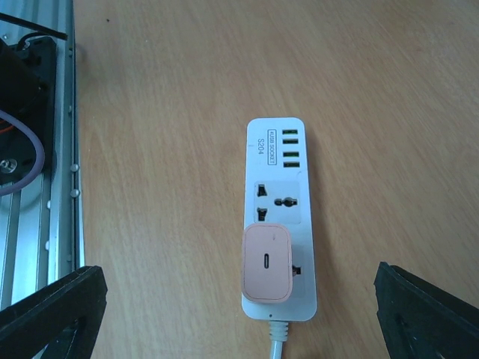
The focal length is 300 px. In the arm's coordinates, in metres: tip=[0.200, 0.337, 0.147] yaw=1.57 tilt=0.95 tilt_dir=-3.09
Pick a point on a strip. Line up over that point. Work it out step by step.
Strip: at (281, 168)
Where the gripper would land: (249, 301)
Error right in the picture ≈ 0.025 m
Error up in the picture ≈ 0.101 m
Picture right, in the arm's axes = (cos(yaw), sin(yaw)) = (cos(1.57), sin(1.57)) = (0.001, 1.000)
Picture up, in the arm's axes = (-sin(yaw), cos(yaw)) = (-1.000, 0.001)
Move = error right × picture right + error up × picture up = 0.025 × (0.001, 1.000) + 0.101 × (-1.000, 0.001) = (-0.101, 0.025) m
New position = tip + move = (0.200, 0.337) + (-0.101, 0.025) = (0.099, 0.362) m
Length of the move = √((-0.101)² + 0.025²) = 0.104 m
Lined up before moving (within 0.02 m)? 0.104 ≥ 0.02, so no
